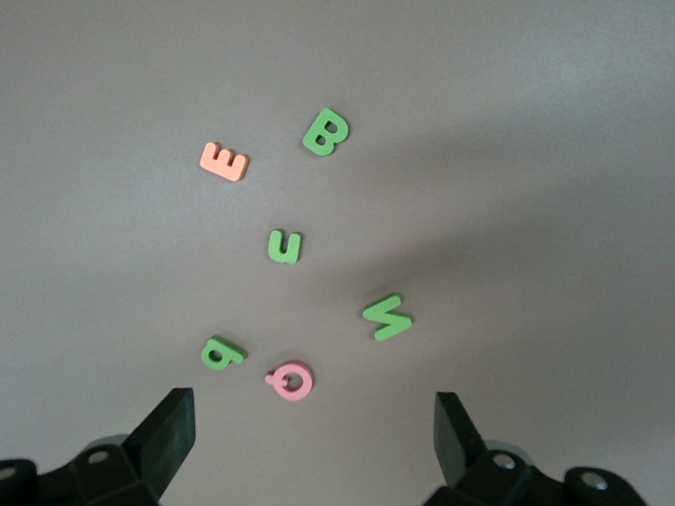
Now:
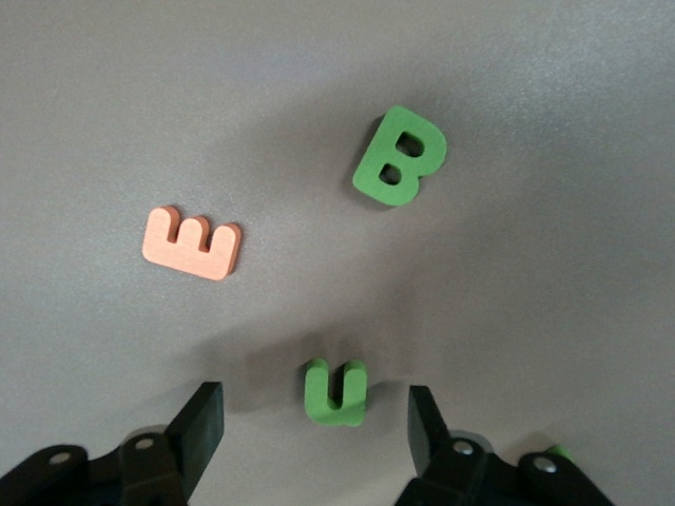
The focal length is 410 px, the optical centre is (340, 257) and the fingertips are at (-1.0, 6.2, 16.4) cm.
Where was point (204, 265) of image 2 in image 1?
[228, 172]
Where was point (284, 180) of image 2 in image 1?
[271, 138]
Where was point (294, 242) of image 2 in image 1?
[273, 168]
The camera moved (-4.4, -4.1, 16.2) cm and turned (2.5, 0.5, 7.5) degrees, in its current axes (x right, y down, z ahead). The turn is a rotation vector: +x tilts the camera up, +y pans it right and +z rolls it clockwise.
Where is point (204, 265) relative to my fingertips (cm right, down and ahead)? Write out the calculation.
Same point in image 1: (228, 172)
Lens distortion: small
Without the rotation = (228, 172) rotated by (-2.5, -0.5, -7.5) degrees = (216, 206)
Parallax in y = 206 - 265 = -59 px
Pixels from centre = 206 - 257 = -51 px
Depth = (focal length · move down - pixels from centre · move ahead) / parallax = (410 · (-4.1) - (-51) · 16.2) / (-59) = (-1681 - (-826.2)) / (-59) = -854.8 / (-59) = 14.5 cm
Right of the camera = (x - centre x) · depth / focal length = (204 - 340) · 14.5 / 410 = -4.8 cm
Down from the camera = (y - centre y) · depth / focal length = (265 - 257) · 14.5 / 410 = 0.3 cm
Offset = (right, down, depth) - fingertips = (-4.8, 0.3, 14.5) - (-1.0, 6.2, 16.4) = (-3.8, -5.9, -1.9) cm
Between the fingers? no
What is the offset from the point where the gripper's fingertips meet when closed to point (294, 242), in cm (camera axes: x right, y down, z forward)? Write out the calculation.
Same point in image 1: (273, 168)
Lens distortion: small
Without the rotation = (273, 168) rotated by (-2.5, -0.5, -7.5) degrees = (260, 196)
Parallax in y = 196 - 242 = -46 px
Pixels from centre = 196 - 257 = -61 px
Depth = (focal length · move down - pixels from centre · move ahead) / parallax = (410 · (-4.1) - (-61) · 16.2) / (-46) = (-1681 - (-988.2)) / (-46) = -692.8 / (-46) = 15.1 cm
Right of the camera = (x - centre x) · depth / focal length = (294 - 340) · 15.1 / 410 = -1.7 cm
Down from the camera = (y - centre y) · depth / focal length = (242 - 257) · 15.1 / 410 = -0.6 cm
Offset = (right, down, depth) - fingertips = (-1.7, -0.6, 15.1) - (-1.0, 6.2, 16.4) = (-0.7, -6.8, -1.3) cm
Between the fingers? no
